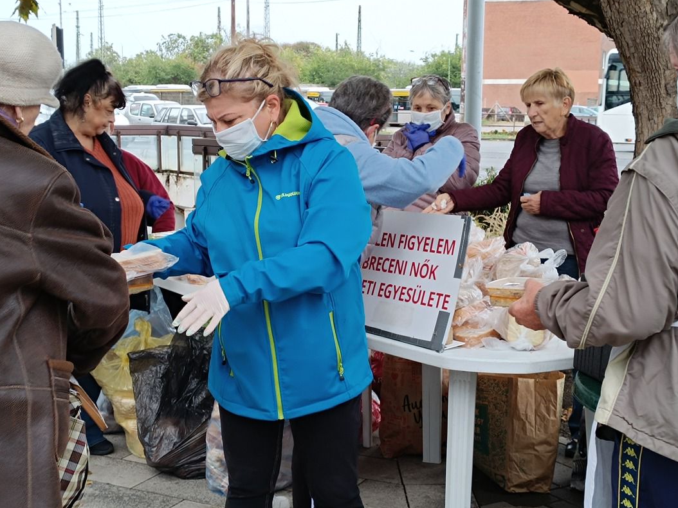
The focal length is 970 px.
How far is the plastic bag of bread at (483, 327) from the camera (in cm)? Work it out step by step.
Edges: (453, 326), (503, 318)
True size ≈ 18.2 cm
Size in the image = sqrt((503 - 453)^2 + (326 - 318)^2) = 51 px
Distance = focal length * true size / size in the image = 970 * 18.2 / 51 = 346.2 cm
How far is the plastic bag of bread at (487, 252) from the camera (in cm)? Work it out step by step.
Edges: (466, 250), (505, 250)
True size ≈ 15.8 cm
Size in the image = 505 - 466 = 39 px
Distance = focal length * true size / size in the image = 970 * 15.8 / 39 = 393.0 cm
